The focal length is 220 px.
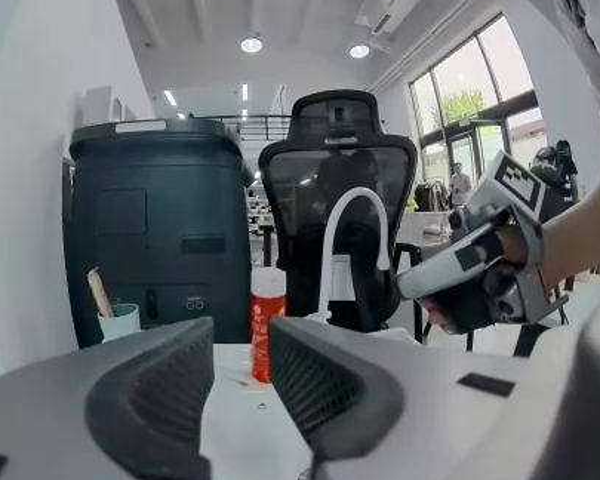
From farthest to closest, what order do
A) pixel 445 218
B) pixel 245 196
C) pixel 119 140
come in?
pixel 445 218 > pixel 245 196 > pixel 119 140

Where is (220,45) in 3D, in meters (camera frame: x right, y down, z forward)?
(-1.736, -4.941, 4.158)

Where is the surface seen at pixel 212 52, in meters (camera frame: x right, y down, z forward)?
(-1.943, -4.756, 4.189)

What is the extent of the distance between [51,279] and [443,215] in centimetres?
297.3

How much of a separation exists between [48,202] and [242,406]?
1.910 ft

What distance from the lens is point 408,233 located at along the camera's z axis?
2.441 meters

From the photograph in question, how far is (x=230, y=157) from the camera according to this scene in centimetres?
55.8

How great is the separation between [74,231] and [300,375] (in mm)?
664

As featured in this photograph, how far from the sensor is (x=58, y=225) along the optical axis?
32.7 cm

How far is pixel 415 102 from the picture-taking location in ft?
17.314

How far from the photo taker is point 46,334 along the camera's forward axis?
0.281 metres

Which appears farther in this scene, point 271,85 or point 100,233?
point 271,85

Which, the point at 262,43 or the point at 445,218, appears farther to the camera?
the point at 262,43

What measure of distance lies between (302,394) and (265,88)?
21.364 ft

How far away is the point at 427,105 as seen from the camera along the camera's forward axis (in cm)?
504.9

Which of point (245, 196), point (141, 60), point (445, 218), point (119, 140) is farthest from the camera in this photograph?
point (141, 60)

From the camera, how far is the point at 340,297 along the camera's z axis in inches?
29.98

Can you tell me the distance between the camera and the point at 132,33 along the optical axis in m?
2.983

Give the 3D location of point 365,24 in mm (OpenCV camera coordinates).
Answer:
(1759, -4558, 3723)

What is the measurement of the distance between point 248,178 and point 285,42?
627.3cm

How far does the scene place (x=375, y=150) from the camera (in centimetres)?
66.5

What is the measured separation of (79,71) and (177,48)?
15.690 ft
